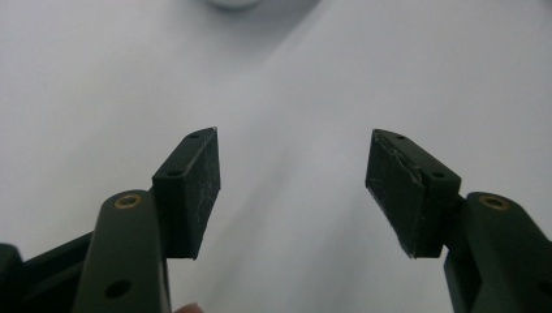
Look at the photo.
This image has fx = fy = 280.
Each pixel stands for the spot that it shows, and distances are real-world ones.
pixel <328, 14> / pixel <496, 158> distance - 154 mm.
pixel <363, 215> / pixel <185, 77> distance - 144 mm.
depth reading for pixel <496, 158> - 187 mm.
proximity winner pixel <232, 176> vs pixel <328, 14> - Pixel <232, 176>.
